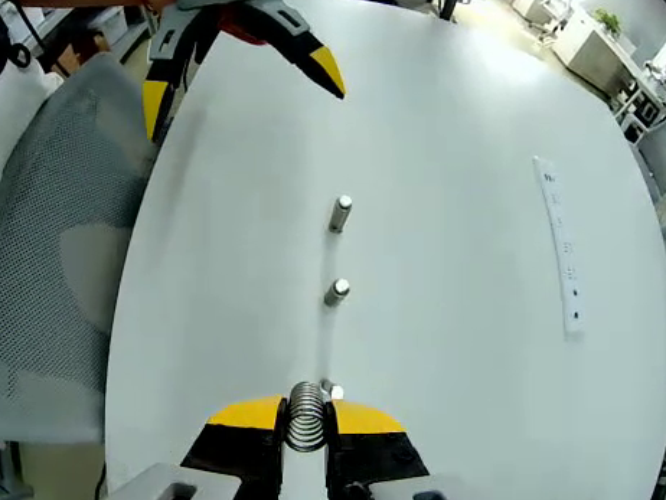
Distance from camera: which is greater, the spring @ <303, 417> or the surface at <100, 402>?
Answer: surface at <100, 402>
Is the surface at <413, 175> more in the foreground than the bare pin @ <330, 389>?
Answer: no
How far does the surface at <258, 294> lie from the point of view of this shot, in m? Number only.
Answer: 0.294
